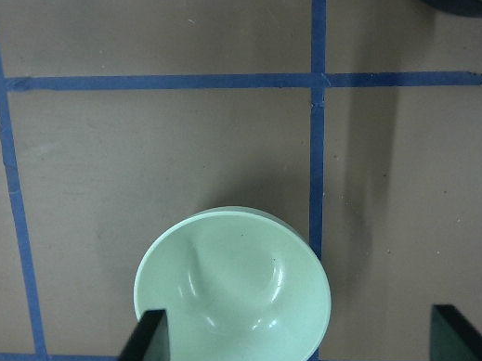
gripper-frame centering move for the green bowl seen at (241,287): 3.2 centimetres left, then 5.9 centimetres down.
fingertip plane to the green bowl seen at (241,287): 18.0 centimetres.
